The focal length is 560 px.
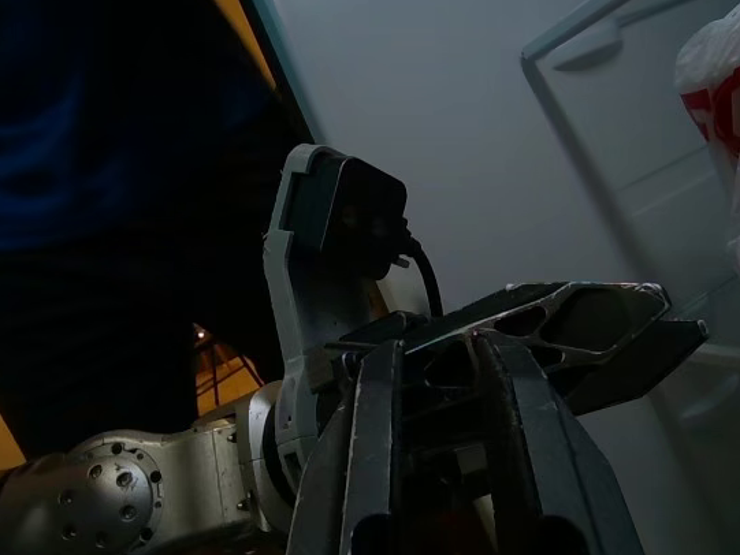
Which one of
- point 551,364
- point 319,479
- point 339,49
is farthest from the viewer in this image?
point 339,49

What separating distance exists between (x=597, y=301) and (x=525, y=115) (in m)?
0.20

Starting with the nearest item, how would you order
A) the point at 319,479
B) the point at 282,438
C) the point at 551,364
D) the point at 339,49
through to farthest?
the point at 319,479 < the point at 551,364 < the point at 282,438 < the point at 339,49

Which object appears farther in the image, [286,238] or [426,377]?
[286,238]

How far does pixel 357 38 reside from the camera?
0.896ft

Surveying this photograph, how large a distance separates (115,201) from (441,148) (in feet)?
1.09

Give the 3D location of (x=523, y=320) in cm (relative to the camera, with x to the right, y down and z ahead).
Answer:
(3.2, 0.9, 11.2)

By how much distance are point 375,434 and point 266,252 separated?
0.13m

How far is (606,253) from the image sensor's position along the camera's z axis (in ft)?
0.97

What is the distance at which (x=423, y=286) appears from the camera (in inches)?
10.63

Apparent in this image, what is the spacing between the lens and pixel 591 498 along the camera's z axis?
0.224 feet

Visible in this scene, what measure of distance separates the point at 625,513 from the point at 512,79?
10.31 inches

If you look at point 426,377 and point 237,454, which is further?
point 237,454

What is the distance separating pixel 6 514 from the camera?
223 mm

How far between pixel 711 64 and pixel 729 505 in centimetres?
24.7

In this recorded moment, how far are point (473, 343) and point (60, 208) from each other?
47.3cm

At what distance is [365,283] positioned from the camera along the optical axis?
0.744 ft

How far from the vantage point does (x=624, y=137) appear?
29.9 cm

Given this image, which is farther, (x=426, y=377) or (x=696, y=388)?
(x=696, y=388)

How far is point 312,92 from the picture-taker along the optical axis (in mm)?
267

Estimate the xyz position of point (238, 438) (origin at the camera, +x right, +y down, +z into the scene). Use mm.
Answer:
(-47, 57, 199)

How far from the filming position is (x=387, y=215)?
0.691 ft

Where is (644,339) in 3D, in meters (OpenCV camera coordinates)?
(0.056, 0.013, 0.110)
